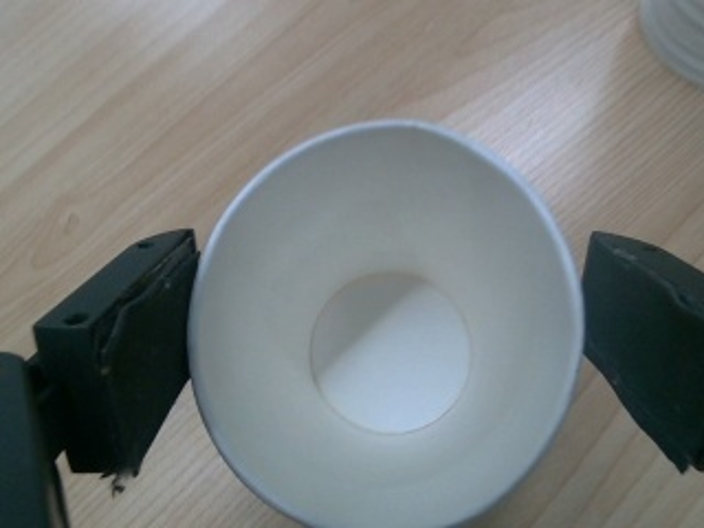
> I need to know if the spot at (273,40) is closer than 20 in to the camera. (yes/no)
Yes.
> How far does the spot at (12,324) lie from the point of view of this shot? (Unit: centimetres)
19.3 cm.
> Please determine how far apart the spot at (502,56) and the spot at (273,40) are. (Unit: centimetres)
9.7 cm.
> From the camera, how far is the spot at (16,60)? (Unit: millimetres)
234 mm.
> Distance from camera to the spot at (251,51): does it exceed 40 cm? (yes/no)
No.
